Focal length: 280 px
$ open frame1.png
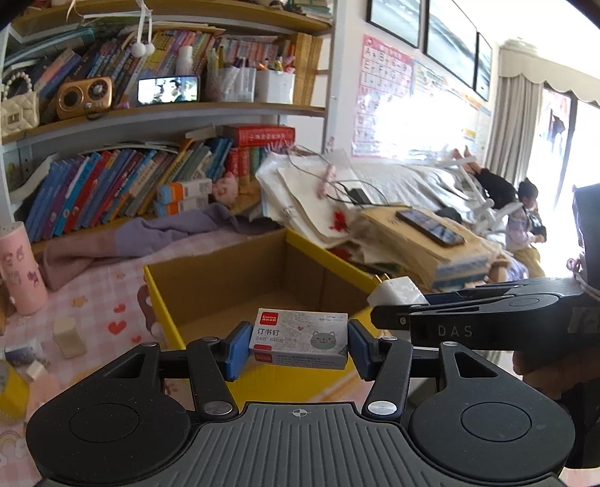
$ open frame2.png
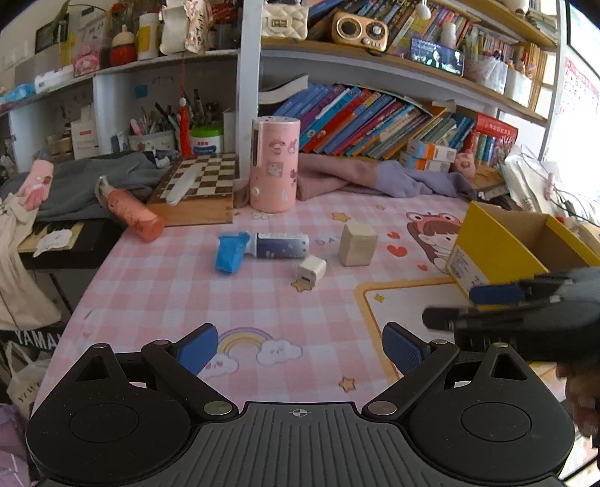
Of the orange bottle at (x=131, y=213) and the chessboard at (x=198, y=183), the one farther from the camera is the chessboard.
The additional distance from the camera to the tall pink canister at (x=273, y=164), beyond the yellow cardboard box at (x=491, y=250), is 14.3 cm.
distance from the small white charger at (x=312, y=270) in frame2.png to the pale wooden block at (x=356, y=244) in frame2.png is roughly 7.5 cm
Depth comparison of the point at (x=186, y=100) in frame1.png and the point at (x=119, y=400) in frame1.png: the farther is the point at (x=186, y=100) in frame1.png.
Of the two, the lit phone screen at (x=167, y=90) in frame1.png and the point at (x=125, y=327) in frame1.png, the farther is the lit phone screen at (x=167, y=90) in frame1.png.
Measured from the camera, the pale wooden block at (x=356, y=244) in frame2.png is 36.3 cm away.
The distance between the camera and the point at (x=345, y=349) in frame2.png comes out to 27.1 cm.
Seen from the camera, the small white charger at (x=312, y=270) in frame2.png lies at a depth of 33.1 cm.
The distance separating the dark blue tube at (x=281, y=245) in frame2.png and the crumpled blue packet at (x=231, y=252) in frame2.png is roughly 6.8 cm.
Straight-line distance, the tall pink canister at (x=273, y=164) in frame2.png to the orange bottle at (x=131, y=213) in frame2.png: 24.1 cm.
